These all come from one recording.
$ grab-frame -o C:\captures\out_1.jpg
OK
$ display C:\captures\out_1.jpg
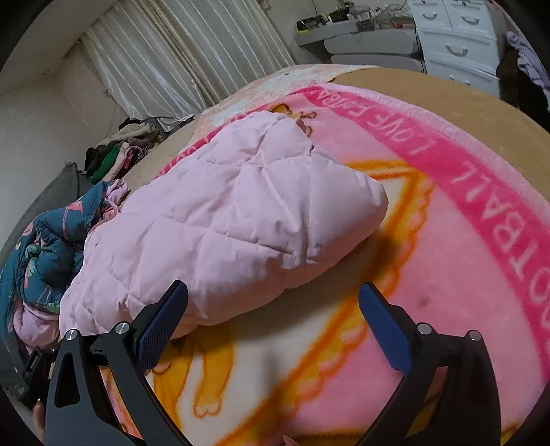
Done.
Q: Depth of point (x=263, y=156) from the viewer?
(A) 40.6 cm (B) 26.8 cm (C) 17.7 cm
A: C
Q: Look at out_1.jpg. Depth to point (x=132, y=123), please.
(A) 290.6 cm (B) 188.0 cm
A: B
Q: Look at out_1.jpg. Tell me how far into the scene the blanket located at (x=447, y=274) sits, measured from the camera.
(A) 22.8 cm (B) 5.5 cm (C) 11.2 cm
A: C
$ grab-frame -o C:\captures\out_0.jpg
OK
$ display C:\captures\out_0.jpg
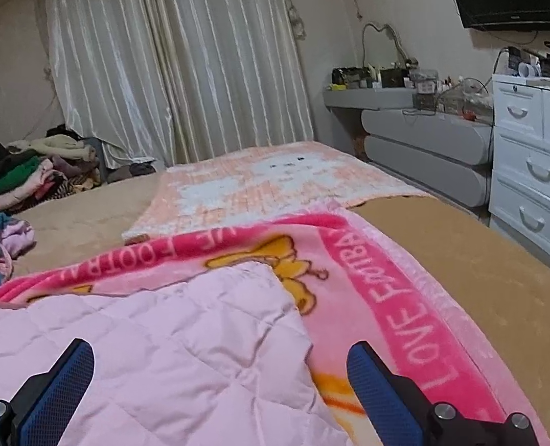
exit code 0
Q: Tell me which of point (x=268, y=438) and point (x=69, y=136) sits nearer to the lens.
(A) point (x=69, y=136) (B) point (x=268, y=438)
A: B
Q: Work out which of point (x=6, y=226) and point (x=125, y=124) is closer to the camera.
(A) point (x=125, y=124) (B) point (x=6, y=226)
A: B
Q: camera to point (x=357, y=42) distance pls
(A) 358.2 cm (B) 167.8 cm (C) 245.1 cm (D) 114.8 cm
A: C
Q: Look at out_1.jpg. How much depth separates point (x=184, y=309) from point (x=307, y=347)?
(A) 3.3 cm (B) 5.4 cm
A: A
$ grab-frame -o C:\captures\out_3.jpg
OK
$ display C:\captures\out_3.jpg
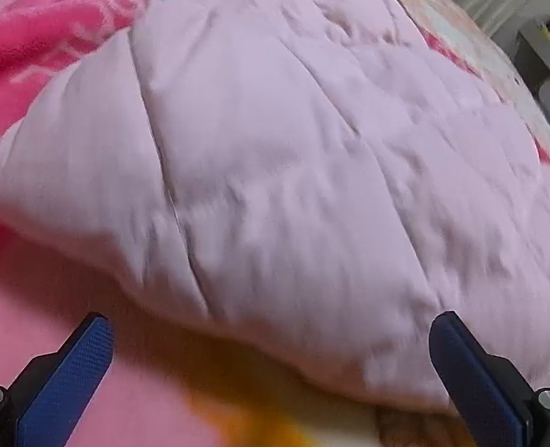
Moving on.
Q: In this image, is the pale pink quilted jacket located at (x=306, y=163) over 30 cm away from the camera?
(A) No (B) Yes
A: A
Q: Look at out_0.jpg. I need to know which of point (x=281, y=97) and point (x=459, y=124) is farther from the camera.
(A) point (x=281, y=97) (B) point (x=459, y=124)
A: A
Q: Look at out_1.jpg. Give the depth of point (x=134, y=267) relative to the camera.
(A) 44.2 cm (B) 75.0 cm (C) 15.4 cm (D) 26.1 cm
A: C
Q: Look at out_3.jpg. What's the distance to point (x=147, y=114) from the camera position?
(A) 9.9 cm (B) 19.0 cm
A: A
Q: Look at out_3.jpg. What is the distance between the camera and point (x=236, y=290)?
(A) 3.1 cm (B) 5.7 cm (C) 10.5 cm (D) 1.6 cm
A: C
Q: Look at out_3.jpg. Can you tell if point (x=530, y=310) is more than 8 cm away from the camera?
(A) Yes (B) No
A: A
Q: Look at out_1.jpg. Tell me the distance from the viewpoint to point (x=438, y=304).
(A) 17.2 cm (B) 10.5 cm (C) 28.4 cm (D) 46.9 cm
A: B
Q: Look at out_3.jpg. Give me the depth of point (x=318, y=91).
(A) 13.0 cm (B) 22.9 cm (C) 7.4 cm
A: A
